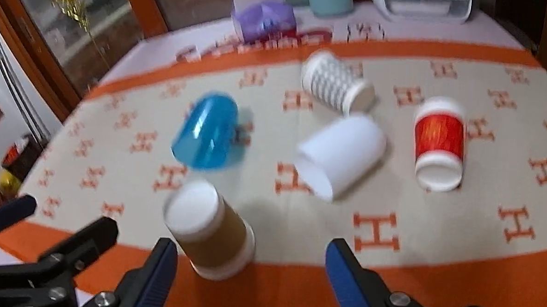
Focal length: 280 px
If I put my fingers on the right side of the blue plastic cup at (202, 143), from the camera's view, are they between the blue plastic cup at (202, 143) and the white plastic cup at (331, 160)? yes
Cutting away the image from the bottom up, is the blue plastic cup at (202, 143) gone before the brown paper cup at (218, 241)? no
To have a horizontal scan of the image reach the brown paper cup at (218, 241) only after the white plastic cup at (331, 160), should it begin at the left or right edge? right
